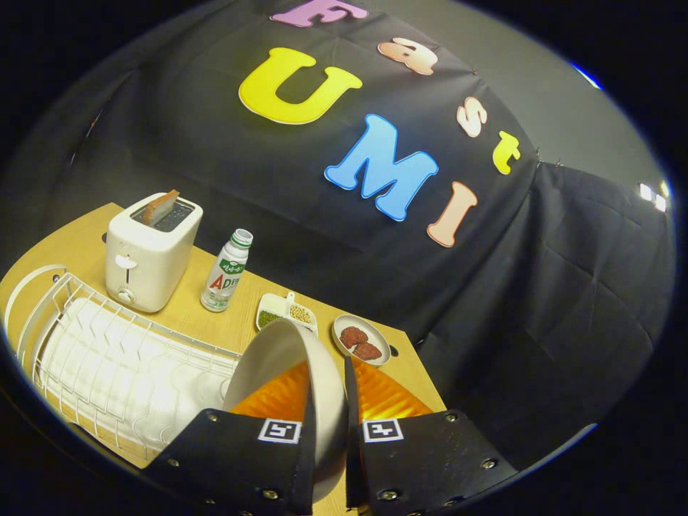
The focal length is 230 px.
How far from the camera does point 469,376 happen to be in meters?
0.81

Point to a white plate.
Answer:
(281,361)

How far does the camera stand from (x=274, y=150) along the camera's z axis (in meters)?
0.57

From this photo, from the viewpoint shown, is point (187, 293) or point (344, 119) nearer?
point (187, 293)

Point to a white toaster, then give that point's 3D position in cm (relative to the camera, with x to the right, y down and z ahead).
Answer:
[150,251], at (-26.3, -1.4, 24.1)

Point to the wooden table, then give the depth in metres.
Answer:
[216,326], 0.382 metres

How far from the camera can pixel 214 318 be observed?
15.73 inches

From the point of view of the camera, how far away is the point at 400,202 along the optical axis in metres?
0.79

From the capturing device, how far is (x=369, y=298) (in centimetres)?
93.1

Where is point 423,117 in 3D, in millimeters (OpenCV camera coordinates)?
(292, -583, 668)

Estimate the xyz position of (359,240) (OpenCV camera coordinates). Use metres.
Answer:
(0.053, -0.069, 0.800)

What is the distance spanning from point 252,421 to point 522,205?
143.8cm

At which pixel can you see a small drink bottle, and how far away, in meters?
(226, 271), 0.365 meters

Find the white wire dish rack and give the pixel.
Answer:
(115,358)

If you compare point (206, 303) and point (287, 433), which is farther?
point (206, 303)

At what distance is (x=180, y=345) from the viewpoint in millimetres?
285

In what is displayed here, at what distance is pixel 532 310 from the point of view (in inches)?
29.22

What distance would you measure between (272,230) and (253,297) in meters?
0.25

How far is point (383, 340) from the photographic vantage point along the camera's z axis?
646mm

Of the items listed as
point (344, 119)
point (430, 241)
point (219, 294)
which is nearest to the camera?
point (219, 294)

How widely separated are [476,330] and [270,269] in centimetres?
93.3

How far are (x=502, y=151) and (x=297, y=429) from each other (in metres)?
1.31
